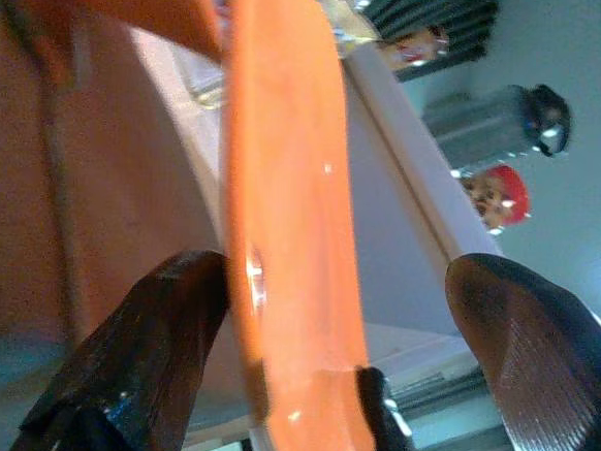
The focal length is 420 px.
If you stretched a string from the surface at x=488, y=176 straight to the surface at x=565, y=305, how long would it be? In inches, please.

26.5 inches

I want to know how far the surface at x=488, y=176 is from the camera. In inches, please.

26.7 inches

camera to the surface at x=527, y=288 distance pls
In inches, please.

2.9 inches

Tell me the distance between the camera and the surface at x=565, y=305. In inches, please.

2.6 inches

How much larger is the depth of the surface at x=372, y=72 than that of the surface at x=501, y=371? In inches, please.

19.0 inches

